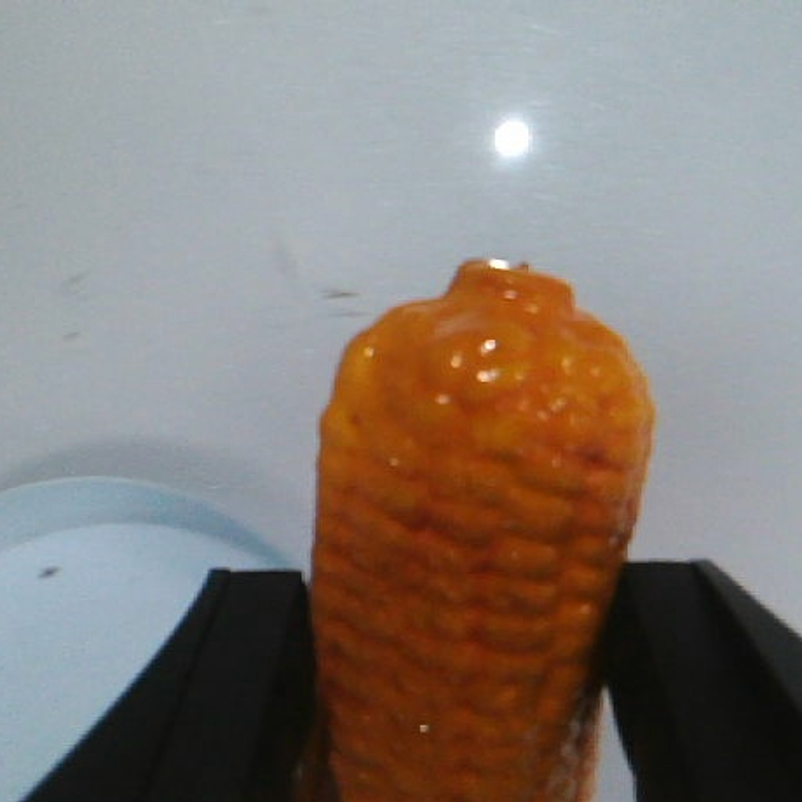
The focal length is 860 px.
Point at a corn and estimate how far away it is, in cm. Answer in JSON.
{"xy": [490, 414], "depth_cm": 9.1}
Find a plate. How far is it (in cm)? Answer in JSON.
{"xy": [44, 593], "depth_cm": 26.2}
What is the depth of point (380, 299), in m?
0.26
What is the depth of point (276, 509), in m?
0.26
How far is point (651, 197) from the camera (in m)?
0.26
